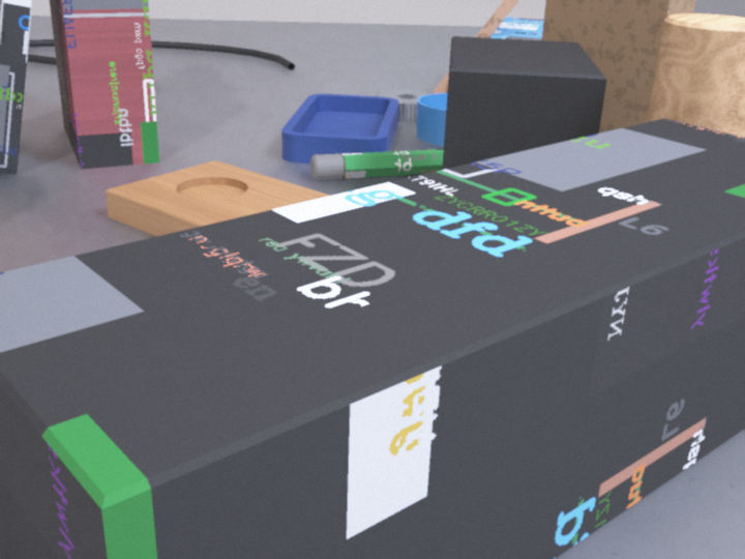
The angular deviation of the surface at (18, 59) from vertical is 0 degrees.
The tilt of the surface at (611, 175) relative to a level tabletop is 0 degrees.
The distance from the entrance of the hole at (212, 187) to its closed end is 0.003 m.
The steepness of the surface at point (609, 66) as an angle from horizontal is 90 degrees.
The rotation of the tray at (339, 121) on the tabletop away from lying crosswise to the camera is 84 degrees.
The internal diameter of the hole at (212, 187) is 0.026 m.
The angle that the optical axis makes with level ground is 24 degrees.
